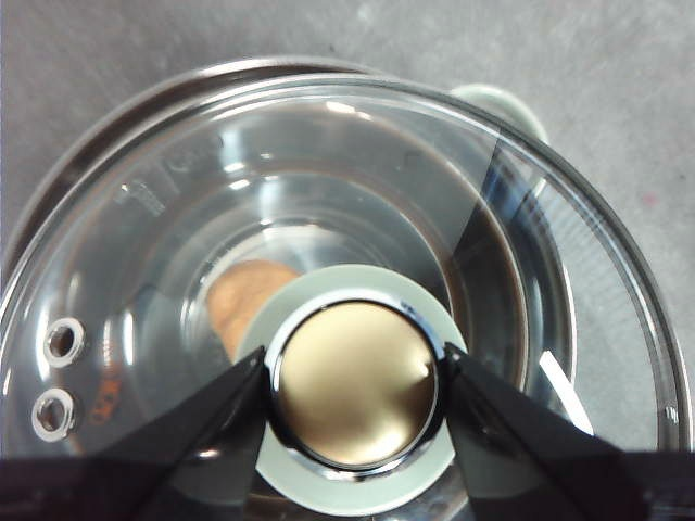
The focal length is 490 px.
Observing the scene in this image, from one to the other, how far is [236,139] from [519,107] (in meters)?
0.15

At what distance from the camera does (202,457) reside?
8.3 centimetres

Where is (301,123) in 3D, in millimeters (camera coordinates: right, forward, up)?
(-23, 210, 59)

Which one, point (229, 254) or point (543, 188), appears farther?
point (229, 254)

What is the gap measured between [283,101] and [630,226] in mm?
319

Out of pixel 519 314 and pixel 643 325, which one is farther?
pixel 519 314

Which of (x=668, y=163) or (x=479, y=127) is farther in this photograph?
(x=668, y=163)

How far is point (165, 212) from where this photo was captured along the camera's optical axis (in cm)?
22.6

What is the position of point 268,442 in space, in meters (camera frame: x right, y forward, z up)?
(-0.021, 0.119, -0.044)

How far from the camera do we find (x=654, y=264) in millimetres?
391

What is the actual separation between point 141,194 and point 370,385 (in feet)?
0.47

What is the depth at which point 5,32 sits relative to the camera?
0.35 meters

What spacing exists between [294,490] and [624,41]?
45.2cm

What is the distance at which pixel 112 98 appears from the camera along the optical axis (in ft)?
1.13

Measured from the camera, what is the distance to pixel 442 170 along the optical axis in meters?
0.23

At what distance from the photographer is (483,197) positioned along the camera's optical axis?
0.23 metres

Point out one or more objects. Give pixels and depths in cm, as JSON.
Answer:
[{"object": "potato", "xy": [244, 301], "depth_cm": 24.5}]

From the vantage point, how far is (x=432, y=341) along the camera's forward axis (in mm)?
115
